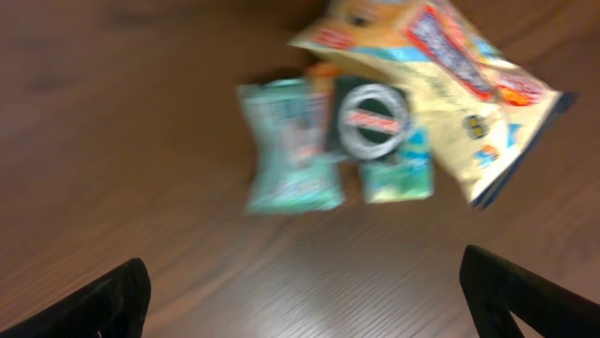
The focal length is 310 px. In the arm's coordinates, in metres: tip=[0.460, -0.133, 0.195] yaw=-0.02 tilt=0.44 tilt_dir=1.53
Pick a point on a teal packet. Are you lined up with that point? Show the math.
Teal packet: pixel (296, 187)
Spot straight below the gripper: (296, 208)
Error right in the image: about 0.000 m
Error up in the image: about 0.019 m
Image right, in the arm's axes = (cos(yaw), sin(yaw)) = (cos(-0.02), sin(-0.02)) = (1.000, -0.020)
Image up, in the arm's axes = (-sin(yaw), cos(yaw)) = (0.020, 1.000)
Move = error right * image right + error up * image up = 0.000 * (1.000, -0.020) + 0.019 * (0.020, 1.000) = (0.000, 0.019) m
Target = tip + move = (0.460, -0.133) + (0.000, 0.019) = (0.460, -0.114) m
Distance to move = sqrt(0.000^2 + 0.019^2) = 0.019 m
Lined up (within 0.02 m)? 0.019 < 0.02, so yes
